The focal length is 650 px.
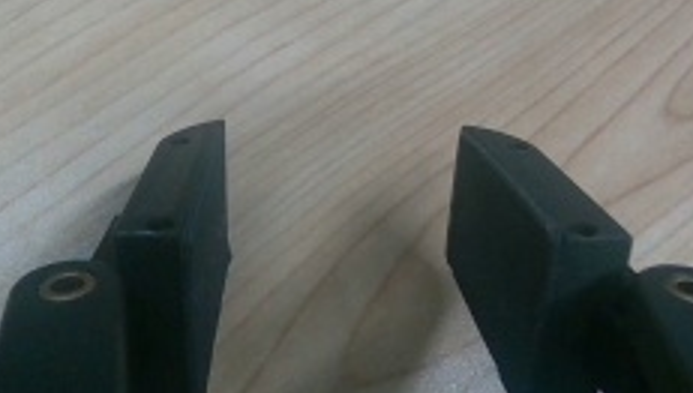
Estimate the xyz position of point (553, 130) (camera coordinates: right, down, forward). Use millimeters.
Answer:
(41, -13, 134)

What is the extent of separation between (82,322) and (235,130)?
0.063 metres

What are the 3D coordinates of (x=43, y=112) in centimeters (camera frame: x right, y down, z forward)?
(-5.5, -1.5, 11.2)

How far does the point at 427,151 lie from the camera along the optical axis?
4.96 inches

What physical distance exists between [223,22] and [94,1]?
1.03 inches

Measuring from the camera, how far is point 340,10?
0.136m

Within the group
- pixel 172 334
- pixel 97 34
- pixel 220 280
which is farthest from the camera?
pixel 97 34

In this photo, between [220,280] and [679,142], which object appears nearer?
[220,280]

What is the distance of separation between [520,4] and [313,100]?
0.056m

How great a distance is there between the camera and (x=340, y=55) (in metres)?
0.131

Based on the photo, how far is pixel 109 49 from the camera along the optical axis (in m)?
0.121

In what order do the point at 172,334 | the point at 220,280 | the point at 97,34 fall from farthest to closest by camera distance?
the point at 97,34 > the point at 220,280 > the point at 172,334

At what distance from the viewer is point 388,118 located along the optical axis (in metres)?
0.127

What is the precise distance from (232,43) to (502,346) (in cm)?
7.7

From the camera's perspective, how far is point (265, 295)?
108mm

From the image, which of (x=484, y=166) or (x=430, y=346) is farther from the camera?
(x=430, y=346)

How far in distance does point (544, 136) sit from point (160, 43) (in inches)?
3.08

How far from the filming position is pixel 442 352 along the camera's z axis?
0.110 meters

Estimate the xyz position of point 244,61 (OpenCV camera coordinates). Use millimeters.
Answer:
(-20, -27, 126)

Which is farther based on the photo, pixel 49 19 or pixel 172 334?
pixel 49 19

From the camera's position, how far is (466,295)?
10.6 centimetres

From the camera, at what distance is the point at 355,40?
134 millimetres
